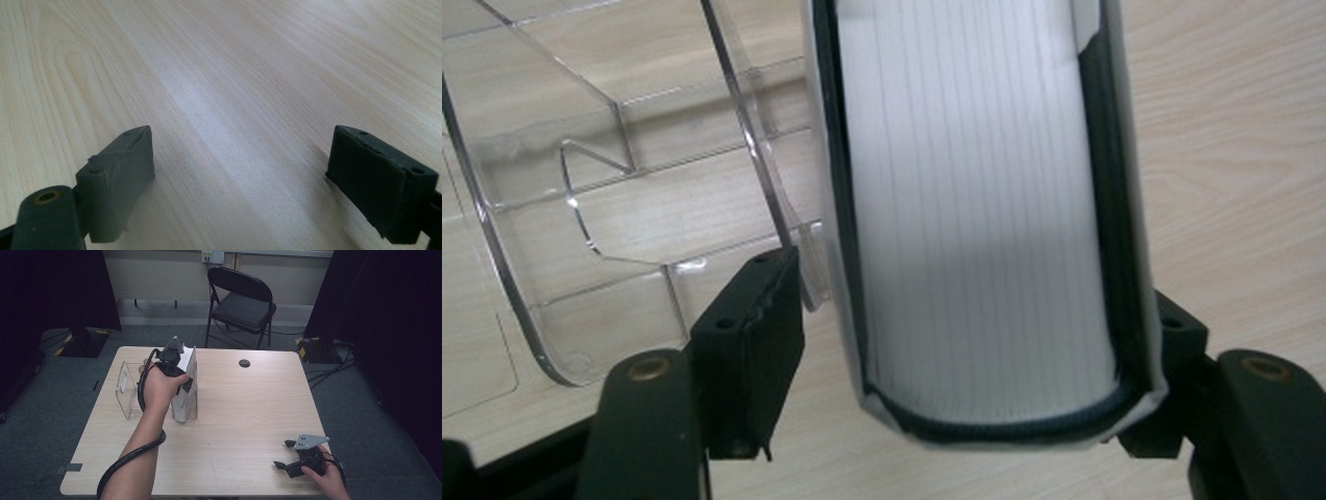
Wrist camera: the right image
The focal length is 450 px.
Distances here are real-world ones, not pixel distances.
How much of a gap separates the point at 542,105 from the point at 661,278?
0.12m

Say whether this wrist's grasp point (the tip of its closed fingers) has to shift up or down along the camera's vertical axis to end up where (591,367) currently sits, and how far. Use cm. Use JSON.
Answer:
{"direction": "down", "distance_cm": 5.7}

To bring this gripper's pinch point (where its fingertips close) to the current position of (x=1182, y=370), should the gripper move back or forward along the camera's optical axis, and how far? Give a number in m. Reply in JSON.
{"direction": "back", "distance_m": 0.040}

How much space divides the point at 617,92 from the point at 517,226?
0.09 metres

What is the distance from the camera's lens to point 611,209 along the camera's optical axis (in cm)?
25.1

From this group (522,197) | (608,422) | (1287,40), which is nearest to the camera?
(608,422)

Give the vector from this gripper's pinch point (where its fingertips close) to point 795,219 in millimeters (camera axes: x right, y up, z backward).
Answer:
(-62, 25, -152)

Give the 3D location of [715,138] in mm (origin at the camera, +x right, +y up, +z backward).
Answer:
(-97, 64, -260)

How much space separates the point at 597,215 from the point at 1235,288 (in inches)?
15.70

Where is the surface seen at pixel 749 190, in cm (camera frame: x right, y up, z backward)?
(-7.8, 3.5, -26.1)

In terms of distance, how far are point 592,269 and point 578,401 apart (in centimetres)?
7.2

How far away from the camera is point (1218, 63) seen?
30.0 centimetres

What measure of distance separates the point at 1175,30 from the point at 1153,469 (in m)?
0.29

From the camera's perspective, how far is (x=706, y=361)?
0.230 feet

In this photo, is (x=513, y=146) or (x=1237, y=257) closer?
(x=513, y=146)

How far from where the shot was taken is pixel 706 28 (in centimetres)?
26.1

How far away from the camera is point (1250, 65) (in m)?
0.30

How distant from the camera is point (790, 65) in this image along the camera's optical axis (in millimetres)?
267

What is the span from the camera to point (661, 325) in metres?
0.25

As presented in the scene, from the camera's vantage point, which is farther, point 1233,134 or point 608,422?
point 1233,134

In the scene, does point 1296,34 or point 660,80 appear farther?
point 1296,34

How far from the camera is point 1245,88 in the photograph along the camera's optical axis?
0.992 ft

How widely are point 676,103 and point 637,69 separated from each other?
2.8 cm

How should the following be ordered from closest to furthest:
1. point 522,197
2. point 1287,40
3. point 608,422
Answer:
point 608,422 → point 522,197 → point 1287,40

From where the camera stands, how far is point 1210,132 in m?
0.30

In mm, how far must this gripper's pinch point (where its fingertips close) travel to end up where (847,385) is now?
172

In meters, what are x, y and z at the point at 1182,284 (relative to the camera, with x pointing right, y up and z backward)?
(0.195, -0.022, -0.294)
